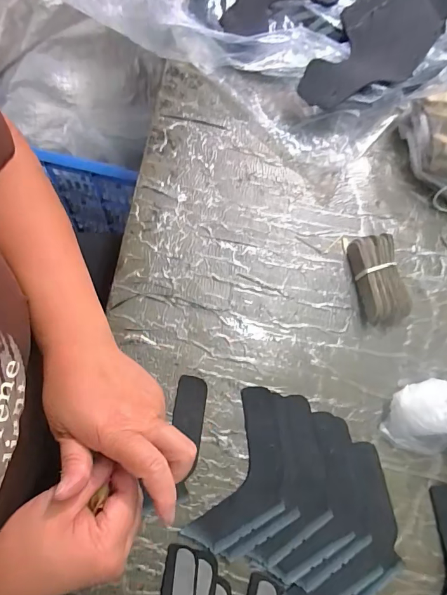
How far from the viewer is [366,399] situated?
413mm

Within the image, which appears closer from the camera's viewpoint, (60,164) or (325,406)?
(325,406)

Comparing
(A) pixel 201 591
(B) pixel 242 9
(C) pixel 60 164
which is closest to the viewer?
(A) pixel 201 591

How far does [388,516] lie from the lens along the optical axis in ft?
1.235

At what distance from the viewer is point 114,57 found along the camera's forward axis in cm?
69.2

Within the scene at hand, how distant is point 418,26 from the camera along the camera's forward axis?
19.44 inches

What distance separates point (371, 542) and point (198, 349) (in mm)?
232

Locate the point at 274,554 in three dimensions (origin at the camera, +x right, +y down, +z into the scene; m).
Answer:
(0.045, 0.231, 0.348)

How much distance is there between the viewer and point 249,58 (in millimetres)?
463

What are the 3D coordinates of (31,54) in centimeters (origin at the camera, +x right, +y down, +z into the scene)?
(-31.2, -38.7, 65.6)

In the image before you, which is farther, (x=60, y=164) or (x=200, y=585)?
(x=60, y=164)

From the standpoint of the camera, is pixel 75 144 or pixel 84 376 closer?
pixel 84 376

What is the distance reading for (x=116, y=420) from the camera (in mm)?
255

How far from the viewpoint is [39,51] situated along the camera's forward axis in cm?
65.6

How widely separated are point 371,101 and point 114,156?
1.386 feet

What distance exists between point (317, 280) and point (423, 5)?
0.326 metres

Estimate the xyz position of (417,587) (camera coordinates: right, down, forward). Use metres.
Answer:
(0.173, 0.264, 0.368)

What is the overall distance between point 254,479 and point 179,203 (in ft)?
0.943

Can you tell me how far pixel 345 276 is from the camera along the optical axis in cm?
44.5

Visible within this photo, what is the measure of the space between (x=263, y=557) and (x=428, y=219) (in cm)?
38.4

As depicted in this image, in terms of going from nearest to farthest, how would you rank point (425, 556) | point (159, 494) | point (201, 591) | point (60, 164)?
1. point (159, 494)
2. point (201, 591)
3. point (425, 556)
4. point (60, 164)

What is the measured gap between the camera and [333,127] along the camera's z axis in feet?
1.575

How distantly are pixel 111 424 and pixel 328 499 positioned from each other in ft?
0.755
